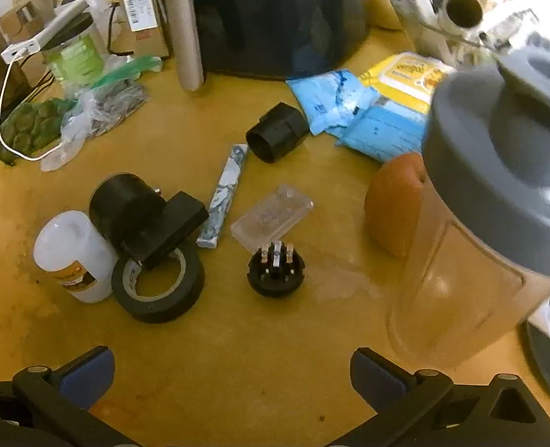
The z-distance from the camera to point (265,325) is 251 mm.
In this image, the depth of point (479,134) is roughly 95 mm.
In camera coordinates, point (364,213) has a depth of 302 mm.
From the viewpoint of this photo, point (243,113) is 406 mm away.
